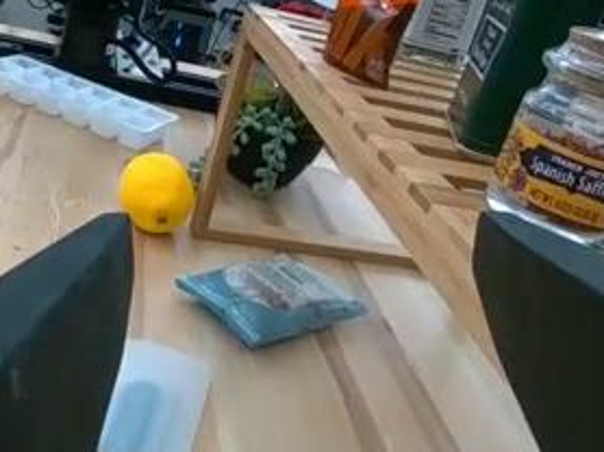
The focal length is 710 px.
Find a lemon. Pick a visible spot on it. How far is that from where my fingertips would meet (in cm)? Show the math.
Where the fingertips would meet: pixel (303, 246), depth ≈ 10.9 cm
Lemon: pixel (155, 183), depth ≈ 47.5 cm
Ahead = object depth − fingertip depth = 47.5 − 10.9 = 36.6 cm
Right of the fingertips ≈ -6.4 cm
Down from the fingertips ≈ 2.0 cm
Total distance = √(ahead² + right² + down²) = √(36.6² + (-6.4)² + 2.0²) = 37.2 cm
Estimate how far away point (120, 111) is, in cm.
64.0
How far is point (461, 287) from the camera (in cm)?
18.0
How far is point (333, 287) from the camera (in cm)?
45.8
